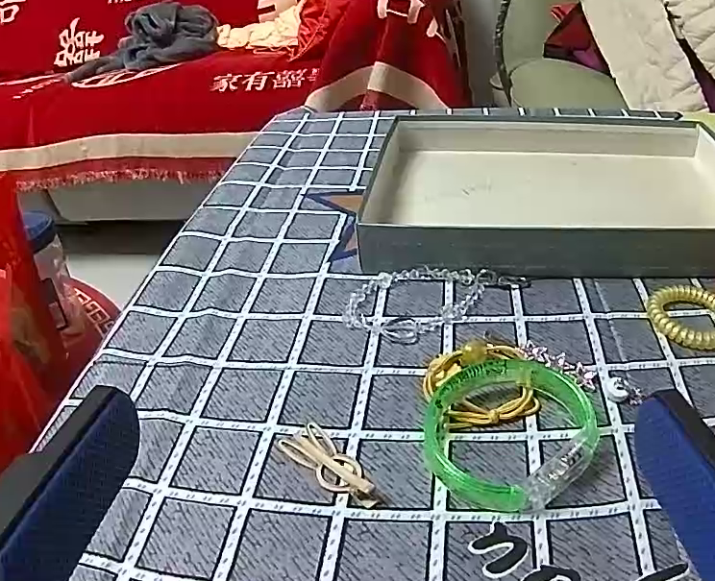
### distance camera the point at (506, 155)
Looks like 51.7 centimetres.

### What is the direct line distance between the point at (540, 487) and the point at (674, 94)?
It's about 76.3 centimetres.

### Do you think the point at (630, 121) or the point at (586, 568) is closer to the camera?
That would be the point at (586, 568).

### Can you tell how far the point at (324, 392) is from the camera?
Approximately 29.2 centimetres.

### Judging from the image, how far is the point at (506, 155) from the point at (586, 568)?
That's roughly 39.9 centimetres.

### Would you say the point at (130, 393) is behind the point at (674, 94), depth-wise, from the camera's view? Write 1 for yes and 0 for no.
0

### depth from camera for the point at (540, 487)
22.0 centimetres from the camera.

